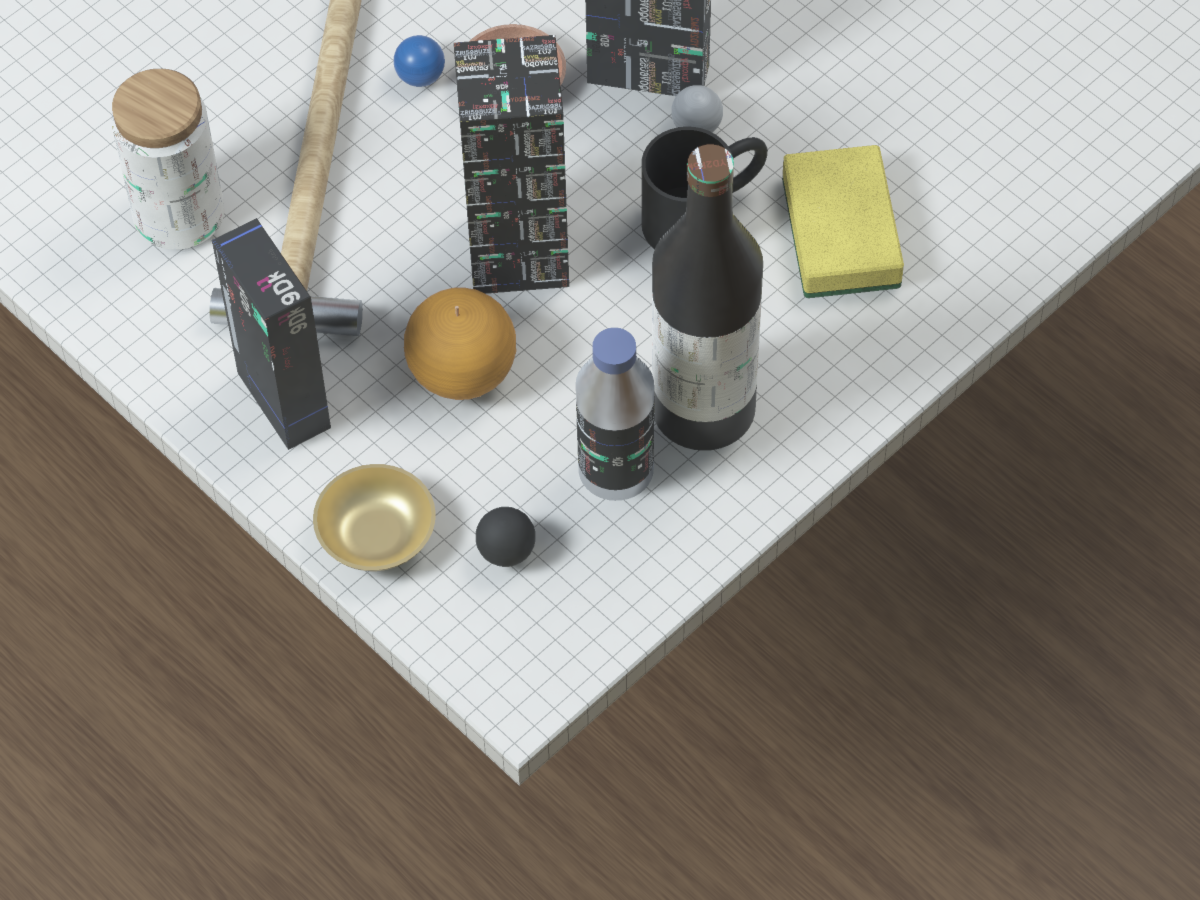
Taking 330 cm as the threshold, is the box at (513, 162) beyond it from the camera? Answer yes or no. -> No
For pixel (379, 482) and pixel (1142, 241), which is farther from the camera? Tell me briefly. -> Pixel (1142, 241) lies farther out.
How far away does the jar at (167, 159) sit from the point where this was shot? Tell me briefly. -> Estimated at 241 cm.
Range to pixel (484, 317)? Tell me briefly. -> 239 cm from the camera.
How much distance lies between pixel (484, 317) and the jar at (167, 159), point to point? Tell me briefly. -> Looks like 26 cm.
I'm trying to figure out if pixel (605, 549) or pixel (1085, 494) is closer to the camera. Which? Tell me briefly. -> Pixel (605, 549) is in front.
What depth would a depth sensor at the camera report for the bottle at (706, 313)? Tell me briefly. -> Roughly 226 cm.
how far is it the box at (513, 162) to the bottle at (706, 313)
Tell me briefly. -> It comes to 19 cm.
